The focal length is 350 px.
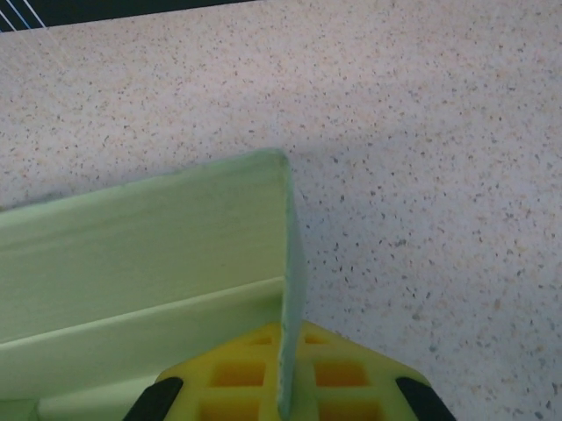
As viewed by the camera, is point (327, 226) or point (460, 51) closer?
point (327, 226)

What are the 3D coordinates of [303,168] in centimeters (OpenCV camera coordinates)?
(1.5, -3.2, 24.4)

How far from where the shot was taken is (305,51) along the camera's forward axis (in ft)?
1.01

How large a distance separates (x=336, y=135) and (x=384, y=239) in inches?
3.50

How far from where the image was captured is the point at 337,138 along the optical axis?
9.97 inches

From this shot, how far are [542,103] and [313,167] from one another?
172 mm

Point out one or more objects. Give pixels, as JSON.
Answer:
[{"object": "long back wall", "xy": [132, 254]}, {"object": "upright green side wall", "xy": [292, 289]}]

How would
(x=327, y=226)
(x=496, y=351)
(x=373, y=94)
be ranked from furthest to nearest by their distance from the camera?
(x=373, y=94)
(x=327, y=226)
(x=496, y=351)

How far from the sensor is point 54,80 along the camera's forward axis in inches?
13.24

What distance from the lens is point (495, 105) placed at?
249mm

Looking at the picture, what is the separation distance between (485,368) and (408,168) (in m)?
0.13

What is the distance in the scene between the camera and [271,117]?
0.893 ft

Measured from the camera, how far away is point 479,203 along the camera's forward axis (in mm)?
213

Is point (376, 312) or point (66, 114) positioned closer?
point (376, 312)

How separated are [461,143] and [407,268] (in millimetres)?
103

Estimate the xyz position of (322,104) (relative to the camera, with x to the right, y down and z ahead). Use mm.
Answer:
(32, -87, 272)

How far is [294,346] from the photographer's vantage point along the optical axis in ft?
0.24

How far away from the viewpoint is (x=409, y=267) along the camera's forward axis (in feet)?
0.65
